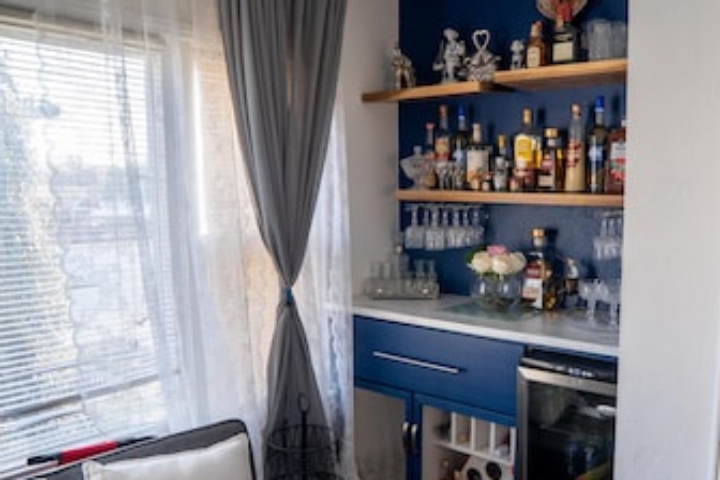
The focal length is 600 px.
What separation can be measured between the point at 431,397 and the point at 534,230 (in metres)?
0.79

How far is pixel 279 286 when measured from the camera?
2367 millimetres

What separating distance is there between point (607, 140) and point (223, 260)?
4.67 feet

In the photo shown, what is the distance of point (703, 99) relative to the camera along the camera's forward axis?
1.27 meters

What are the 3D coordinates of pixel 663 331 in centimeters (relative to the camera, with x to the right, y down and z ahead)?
(74, 22, 136)

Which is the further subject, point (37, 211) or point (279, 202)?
point (279, 202)

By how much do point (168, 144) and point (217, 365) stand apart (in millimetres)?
745

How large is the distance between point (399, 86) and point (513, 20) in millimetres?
555

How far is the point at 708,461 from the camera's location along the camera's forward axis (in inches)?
50.4

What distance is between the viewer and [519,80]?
2.20 m

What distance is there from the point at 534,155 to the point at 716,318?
3.78ft

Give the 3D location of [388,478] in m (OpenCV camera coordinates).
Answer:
(0.15, 1.13, 2.81)

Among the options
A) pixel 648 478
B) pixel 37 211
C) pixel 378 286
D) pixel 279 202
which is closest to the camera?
pixel 648 478

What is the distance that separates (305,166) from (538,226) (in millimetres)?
961

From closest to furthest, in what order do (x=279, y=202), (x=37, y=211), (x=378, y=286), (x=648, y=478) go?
1. (x=648, y=478)
2. (x=37, y=211)
3. (x=279, y=202)
4. (x=378, y=286)

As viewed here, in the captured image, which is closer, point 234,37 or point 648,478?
point 648,478

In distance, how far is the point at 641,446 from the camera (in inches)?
55.5

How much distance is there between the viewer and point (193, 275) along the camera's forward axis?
215 cm

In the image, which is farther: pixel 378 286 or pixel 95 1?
pixel 378 286

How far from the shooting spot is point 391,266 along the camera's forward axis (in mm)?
2819

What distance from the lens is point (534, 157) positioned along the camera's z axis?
2.28 meters

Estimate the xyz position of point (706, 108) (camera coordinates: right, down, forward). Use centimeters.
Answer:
(79, -30, 127)

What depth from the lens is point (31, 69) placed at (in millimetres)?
1918
